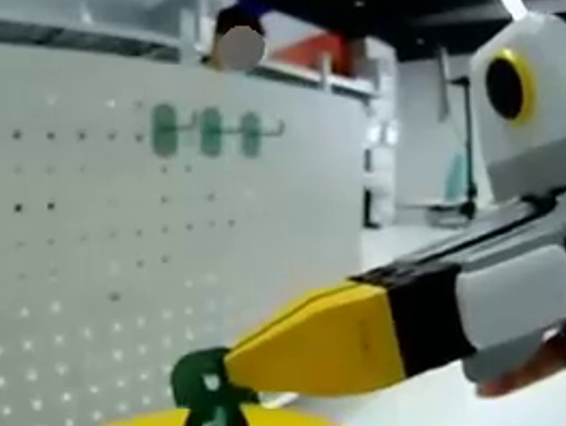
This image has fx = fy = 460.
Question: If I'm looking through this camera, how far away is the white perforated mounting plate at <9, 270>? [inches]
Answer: Close to 10.9 inches.

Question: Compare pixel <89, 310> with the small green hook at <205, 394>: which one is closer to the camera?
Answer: The small green hook at <205, 394> is closer.

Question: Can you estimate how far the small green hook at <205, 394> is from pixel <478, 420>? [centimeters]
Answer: I get 47.1 centimeters.

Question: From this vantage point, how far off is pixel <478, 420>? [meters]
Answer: The depth is 0.462 meters.

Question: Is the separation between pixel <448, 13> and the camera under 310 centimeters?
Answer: No.

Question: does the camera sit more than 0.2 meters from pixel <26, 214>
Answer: Yes.

